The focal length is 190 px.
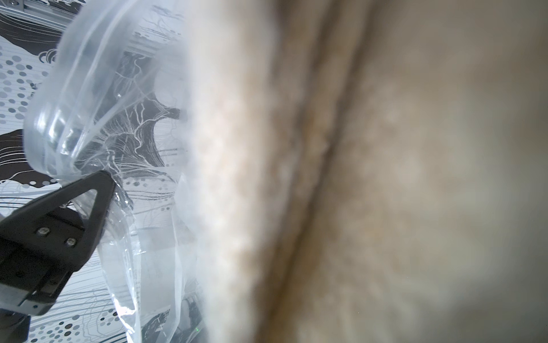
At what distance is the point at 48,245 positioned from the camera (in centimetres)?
17.0

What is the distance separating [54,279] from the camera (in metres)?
0.168

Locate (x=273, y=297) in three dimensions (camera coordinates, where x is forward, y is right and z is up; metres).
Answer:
(0.073, 0.001, -0.045)

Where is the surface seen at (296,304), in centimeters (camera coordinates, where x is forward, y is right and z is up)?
(7.3, 1.0, -4.7)

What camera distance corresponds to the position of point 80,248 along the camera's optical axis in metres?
0.179

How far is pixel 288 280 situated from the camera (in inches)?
3.19

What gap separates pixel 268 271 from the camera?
0.085 meters

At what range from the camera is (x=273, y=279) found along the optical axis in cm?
8.2

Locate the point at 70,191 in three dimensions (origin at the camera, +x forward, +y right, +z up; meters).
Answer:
(0.169, -0.178, -0.016)

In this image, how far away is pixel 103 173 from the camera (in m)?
0.182

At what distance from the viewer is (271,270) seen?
0.085 meters

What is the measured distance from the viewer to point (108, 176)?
18.5cm
